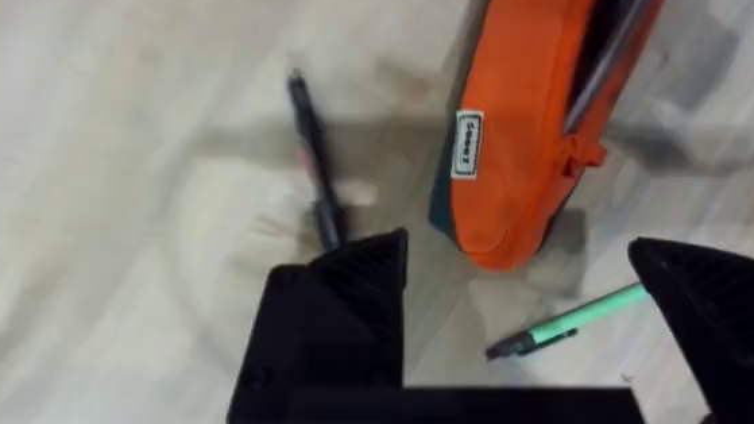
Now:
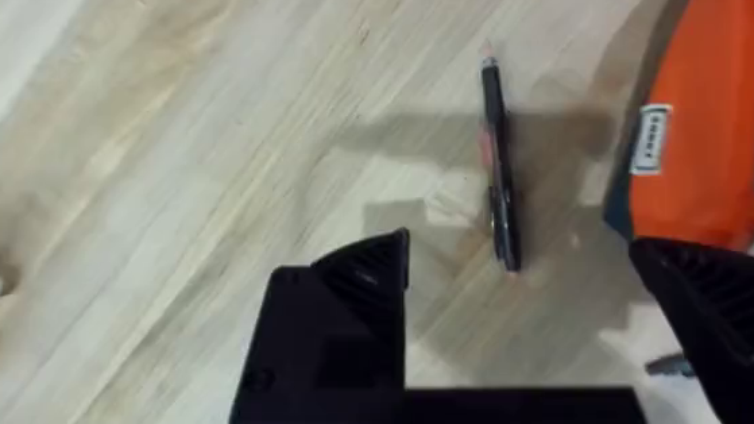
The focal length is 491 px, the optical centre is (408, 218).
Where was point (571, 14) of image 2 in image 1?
[369, 21]
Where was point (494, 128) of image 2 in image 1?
[309, 141]
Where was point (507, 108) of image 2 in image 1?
[318, 120]
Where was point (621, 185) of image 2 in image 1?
[442, 189]
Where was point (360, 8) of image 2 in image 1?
[145, 24]
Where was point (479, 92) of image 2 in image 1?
[287, 106]
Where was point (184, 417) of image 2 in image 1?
out of view
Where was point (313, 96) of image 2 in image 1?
[102, 124]
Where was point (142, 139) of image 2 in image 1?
out of view
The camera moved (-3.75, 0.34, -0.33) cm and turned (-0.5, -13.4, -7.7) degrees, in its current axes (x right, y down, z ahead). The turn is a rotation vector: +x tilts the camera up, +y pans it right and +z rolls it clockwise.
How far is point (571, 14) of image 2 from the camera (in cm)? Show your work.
In image 1: (369, 21)
Lens distortion: small
Corrected for the turn = (369, 21) rotated by (0.5, 13.4, 7.7) degrees = (512, 17)
Disparity in x = 512 - 571 = -59 px
Pixels from centre = 512 - 408 = 104 px
Depth = (focal length · move right - pixels from centre · move ahead) / disparity = (491 · (-3.75) - 104 · (-0.33)) / (-59) = (-1841.25 - (-34.32)) / (-59) = -1806.93 / (-59) = 30.6 cm
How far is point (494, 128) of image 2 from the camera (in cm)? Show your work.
In image 1: (309, 141)
Lens distortion: small
Corrected for the turn = (309, 141) rotated by (0.5, 13.4, 7.7) degrees = (436, 133)
Disparity in x = 436 - 494 = -58 px
Pixels from centre = 436 - 408 = 28 px
Depth = (focal length · move right - pixels from centre · move ahead) / disparity = (491 · (-3.75) - 28 · (-0.33)) / (-58) = (-1841.25 - (-9.24)) / (-58) = -1832.01 / (-58) = 31.6 cm
